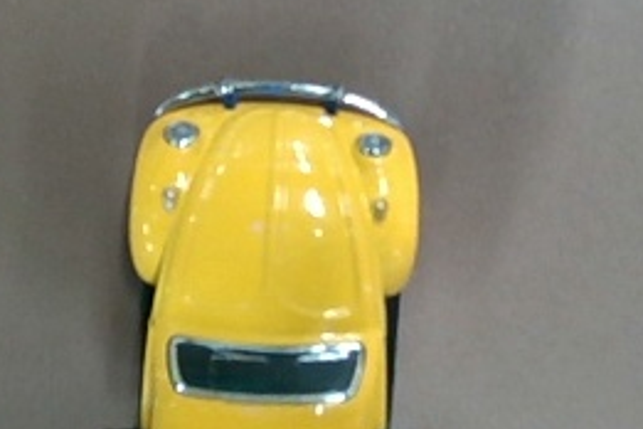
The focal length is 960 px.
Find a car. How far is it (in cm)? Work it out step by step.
Position in the image: (274, 198)
Endpoints: (141, 390), (388, 390)
Apparent span = 388 - 141 = 247 px
Real span ~ 3.9 cm
Distance = focal length * real span / apparent span = 960 * 3.9 / 247 = 15.2 cm
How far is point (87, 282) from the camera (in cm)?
17.1
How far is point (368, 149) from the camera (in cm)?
15.5
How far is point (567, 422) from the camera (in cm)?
17.7
